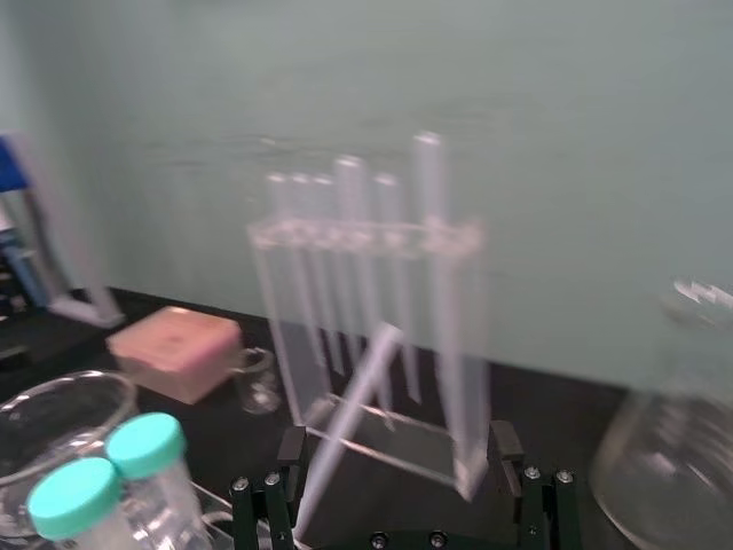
The distance between the camera and the point at [241, 39] comes out to 75.5 cm.
Taking depth into account, the point at [570, 45] and the point at [241, 39] are 52.6 cm apart.
Along the camera's viewing axis, the point at [570, 45] is 52.5 cm out.
Measured from the camera, the point at [168, 224] is 108.2 cm away.
The point at [128, 73] appears at a camera distance of 93.1 cm.
The depth at the point at [275, 243] is 32.4 cm.
Between the point at [323, 18] and the point at [91, 99], the one more in the foreground is the point at [323, 18].
